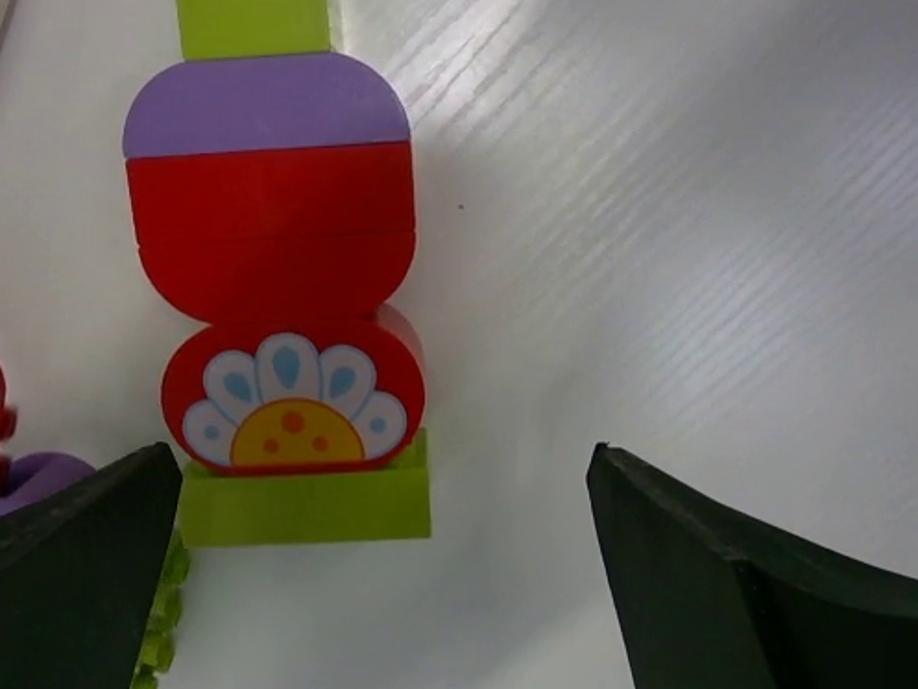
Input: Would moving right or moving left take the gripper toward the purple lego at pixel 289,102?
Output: left
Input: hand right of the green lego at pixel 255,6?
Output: Yep.
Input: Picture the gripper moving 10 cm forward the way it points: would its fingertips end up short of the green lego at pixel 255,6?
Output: Nope.
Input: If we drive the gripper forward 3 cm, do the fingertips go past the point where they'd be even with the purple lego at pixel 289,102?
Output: Nope.
